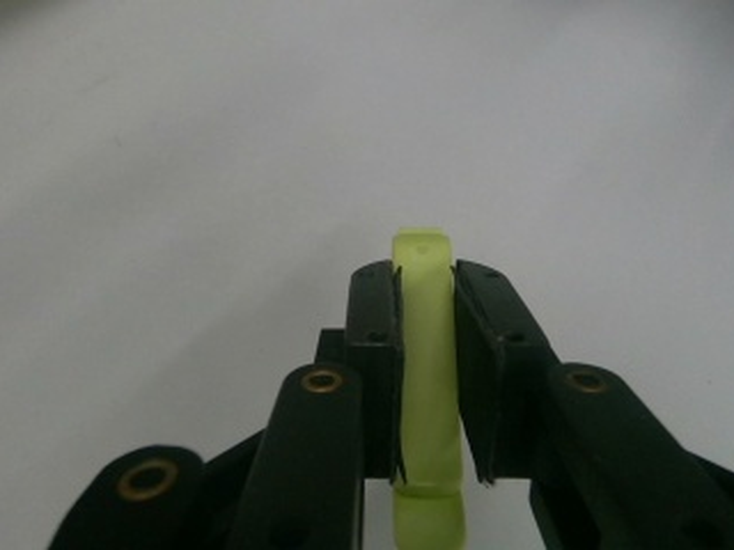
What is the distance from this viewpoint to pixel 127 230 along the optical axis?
16.0 cm

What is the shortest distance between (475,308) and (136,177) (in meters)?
0.133

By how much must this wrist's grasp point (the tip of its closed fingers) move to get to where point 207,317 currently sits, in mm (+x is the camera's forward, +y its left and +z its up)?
(35, 58, -5)

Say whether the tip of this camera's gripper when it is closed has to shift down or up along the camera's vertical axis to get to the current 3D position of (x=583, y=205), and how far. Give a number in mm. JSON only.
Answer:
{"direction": "up", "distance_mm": 32}

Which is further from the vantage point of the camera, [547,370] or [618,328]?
[618,328]

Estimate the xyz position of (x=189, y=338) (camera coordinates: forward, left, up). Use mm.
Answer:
(145, 52, -18)

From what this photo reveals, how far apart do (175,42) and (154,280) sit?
0.345 ft

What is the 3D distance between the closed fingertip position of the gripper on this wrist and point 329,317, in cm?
4.4

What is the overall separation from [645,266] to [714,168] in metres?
0.058

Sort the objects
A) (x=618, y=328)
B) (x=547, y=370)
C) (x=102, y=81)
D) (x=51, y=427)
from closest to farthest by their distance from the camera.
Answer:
(x=547, y=370), (x=51, y=427), (x=618, y=328), (x=102, y=81)

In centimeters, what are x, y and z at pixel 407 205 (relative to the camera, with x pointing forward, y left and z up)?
(17.1, -1.4, 2.4)

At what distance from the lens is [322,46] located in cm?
20.2

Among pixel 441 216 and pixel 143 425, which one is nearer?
pixel 143 425

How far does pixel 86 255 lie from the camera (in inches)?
6.09

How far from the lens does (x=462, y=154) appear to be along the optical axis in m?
0.182

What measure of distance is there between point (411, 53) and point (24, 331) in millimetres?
169

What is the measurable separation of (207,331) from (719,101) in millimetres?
219

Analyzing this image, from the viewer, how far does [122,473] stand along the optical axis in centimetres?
5.8

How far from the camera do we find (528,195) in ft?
0.576

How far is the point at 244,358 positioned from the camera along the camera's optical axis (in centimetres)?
14.4

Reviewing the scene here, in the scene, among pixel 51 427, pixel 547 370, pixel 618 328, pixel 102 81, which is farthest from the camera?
pixel 102 81

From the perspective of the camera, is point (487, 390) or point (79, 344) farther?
point (79, 344)

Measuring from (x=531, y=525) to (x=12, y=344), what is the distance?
15.1 centimetres

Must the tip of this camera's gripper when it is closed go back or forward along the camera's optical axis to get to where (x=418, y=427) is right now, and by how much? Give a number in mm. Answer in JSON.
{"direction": "back", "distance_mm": 30}

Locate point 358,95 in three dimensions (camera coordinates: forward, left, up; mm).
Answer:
(191, 3, 69)

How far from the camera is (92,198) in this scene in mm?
164

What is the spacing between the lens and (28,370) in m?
0.138
